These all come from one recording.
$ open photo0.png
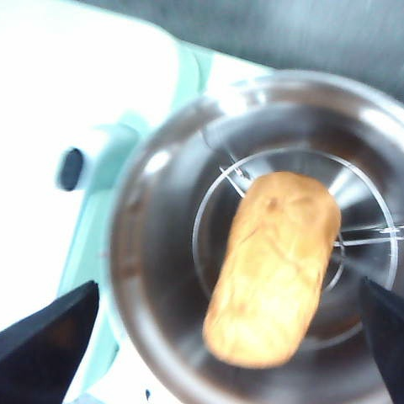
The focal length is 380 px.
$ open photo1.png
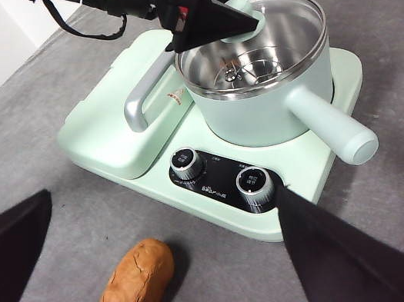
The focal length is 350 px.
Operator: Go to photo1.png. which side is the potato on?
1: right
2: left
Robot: 2
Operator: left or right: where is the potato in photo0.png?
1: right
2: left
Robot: 1
